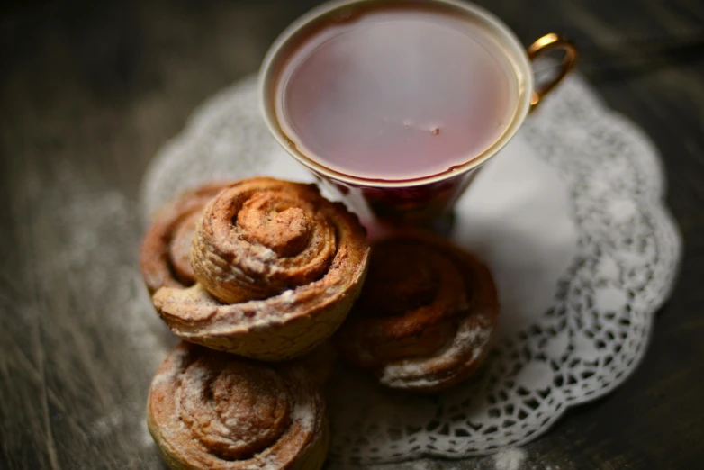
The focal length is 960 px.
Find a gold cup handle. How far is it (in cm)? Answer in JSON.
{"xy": [564, 65], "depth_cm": 34.0}
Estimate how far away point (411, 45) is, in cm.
34.4
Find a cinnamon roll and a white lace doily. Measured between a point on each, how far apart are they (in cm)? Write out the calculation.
Cinnamon roll: at (269, 271), depth ~ 28.6 cm
White lace doily: at (535, 253), depth ~ 34.8 cm
Difference in the image plane ~ 9.1 cm
Depth difference = 34.8 - 28.6 = 6.2 cm
Straight-line distance = sqrt(difference in the image plane**2 + depth difference**2) = sqrt(9.1**2 + 6.2**2) = 11.0 cm
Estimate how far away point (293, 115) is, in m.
0.322
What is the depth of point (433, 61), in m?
0.338
